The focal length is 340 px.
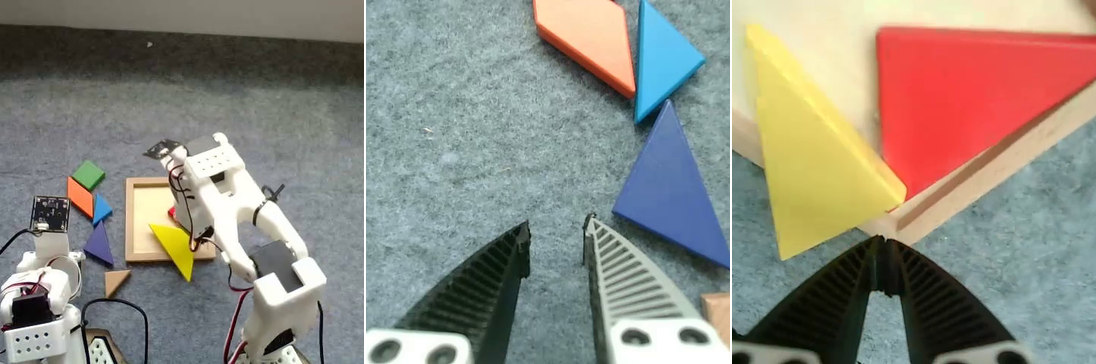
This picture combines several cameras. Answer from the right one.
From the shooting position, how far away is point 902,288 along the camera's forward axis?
101mm

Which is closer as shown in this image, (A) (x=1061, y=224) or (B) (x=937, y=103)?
(B) (x=937, y=103)

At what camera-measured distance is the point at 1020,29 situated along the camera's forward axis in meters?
0.097

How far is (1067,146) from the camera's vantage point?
0.120 m

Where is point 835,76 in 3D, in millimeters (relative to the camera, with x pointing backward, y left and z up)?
(-111, 25, 34)

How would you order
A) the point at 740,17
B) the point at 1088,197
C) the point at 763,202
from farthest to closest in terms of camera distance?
the point at 763,202 → the point at 1088,197 → the point at 740,17

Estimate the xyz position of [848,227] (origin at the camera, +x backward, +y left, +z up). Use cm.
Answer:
(-13.7, 2.6, -1.8)

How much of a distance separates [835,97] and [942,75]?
1.51 inches

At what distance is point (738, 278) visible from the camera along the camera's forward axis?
0.194m

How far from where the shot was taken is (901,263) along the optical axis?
10.8 centimetres

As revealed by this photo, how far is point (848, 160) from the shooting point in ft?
0.386

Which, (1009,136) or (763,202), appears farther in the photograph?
(763,202)

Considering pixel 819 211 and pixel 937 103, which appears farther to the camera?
pixel 819 211

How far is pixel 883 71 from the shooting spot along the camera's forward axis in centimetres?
10.1

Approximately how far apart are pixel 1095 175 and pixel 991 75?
0.059 m

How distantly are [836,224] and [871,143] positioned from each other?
3.6 cm

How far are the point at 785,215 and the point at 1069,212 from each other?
0.371ft

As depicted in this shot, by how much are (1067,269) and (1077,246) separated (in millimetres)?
15

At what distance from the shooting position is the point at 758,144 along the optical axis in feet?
0.408

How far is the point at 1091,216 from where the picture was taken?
0.137m

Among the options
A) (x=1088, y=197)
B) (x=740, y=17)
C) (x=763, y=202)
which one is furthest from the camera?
(x=763, y=202)

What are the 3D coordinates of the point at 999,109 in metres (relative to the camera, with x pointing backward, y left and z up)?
(-0.104, -0.026, 0.022)

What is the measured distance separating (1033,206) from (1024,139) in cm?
3.9
